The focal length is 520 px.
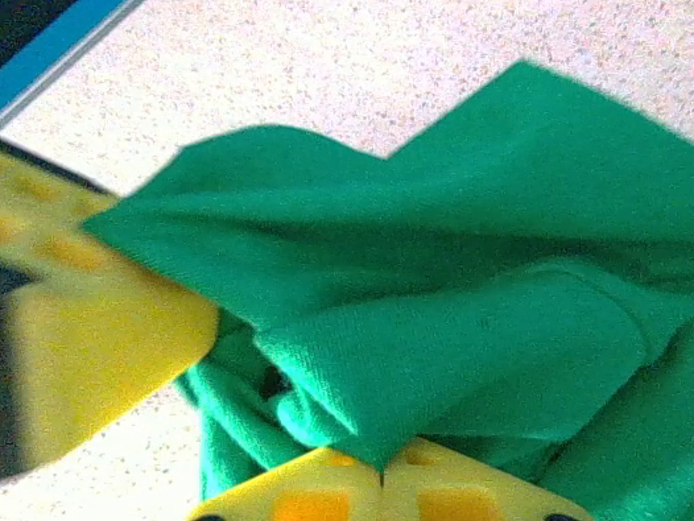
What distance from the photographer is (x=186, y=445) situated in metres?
0.301

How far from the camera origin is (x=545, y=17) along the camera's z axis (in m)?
0.365

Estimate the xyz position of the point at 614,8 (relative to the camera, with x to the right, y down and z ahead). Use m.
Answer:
(0.187, -0.177, 0.351)

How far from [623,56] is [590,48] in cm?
2.2

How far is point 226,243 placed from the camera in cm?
9.4

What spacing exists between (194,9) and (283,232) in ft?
1.570

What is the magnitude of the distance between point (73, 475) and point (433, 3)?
415 millimetres

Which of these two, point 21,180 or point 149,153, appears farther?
point 149,153

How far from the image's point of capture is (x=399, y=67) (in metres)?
0.385

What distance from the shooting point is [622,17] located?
0.346 metres

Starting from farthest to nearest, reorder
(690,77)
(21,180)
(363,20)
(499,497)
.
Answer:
(363,20)
(690,77)
(21,180)
(499,497)

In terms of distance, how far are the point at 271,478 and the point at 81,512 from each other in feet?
0.960

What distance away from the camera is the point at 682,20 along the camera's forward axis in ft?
1.083

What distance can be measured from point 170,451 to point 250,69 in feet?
0.984

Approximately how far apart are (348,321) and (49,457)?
5.4 centimetres

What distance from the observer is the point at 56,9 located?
57.3 centimetres

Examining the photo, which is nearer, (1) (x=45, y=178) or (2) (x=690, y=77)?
(1) (x=45, y=178)

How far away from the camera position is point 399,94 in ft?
1.225

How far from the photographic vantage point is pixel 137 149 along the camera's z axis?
429mm

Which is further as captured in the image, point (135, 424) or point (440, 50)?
point (440, 50)

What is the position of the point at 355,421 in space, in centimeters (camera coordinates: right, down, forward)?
(0.1, 2.3, 7.5)

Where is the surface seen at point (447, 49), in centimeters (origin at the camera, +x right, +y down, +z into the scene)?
(7.5, -15.6, 37.9)

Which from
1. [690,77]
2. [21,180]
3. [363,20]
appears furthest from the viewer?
[363,20]
